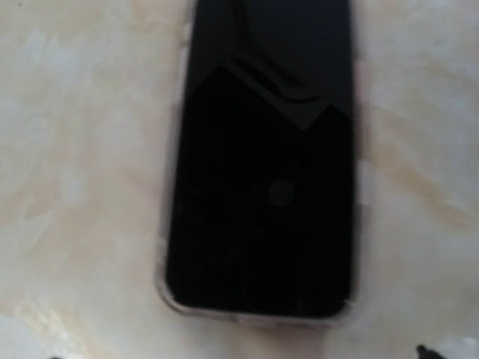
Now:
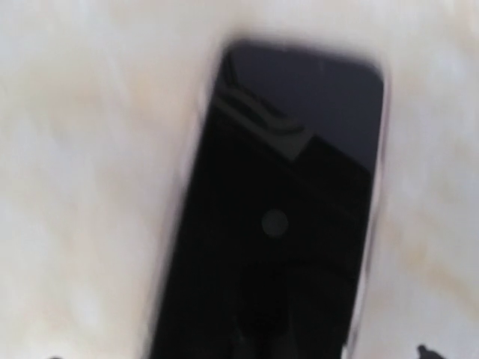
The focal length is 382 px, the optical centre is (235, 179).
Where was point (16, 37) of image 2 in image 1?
out of view
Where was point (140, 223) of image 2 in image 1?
[120, 119]
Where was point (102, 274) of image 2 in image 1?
[82, 163]
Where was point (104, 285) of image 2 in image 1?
[83, 173]
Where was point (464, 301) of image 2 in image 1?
[425, 212]
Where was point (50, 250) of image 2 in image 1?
[39, 144]
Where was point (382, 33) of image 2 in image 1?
out of view
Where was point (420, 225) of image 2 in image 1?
[384, 134]
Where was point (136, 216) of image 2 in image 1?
[117, 113]
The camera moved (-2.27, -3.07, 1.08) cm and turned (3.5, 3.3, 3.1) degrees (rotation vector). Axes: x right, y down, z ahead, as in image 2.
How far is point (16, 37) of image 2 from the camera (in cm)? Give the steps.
Match in image 1: out of view, so can't triangulate
Depth by eye ≈ 17.7 cm
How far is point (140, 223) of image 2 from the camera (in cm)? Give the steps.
Match in image 1: (120, 119)
Lens distortion: small
With the camera's turn undone = (120, 119) rotated by (-3.5, -3.3, -3.1) degrees = (94, 149)
Parallax in y = 149 - 223 = -74 px
Pixels from centre = 149 - 179 = -30 px
Depth = (focal length · move down - pixels from centre · move ahead) / parallax = (382 · (-3.07) - (-30) · 1.08) / (-74) = (-1172.74 - (-32.4)) / (-74) = -1140.34 / (-74) = 15.4 cm
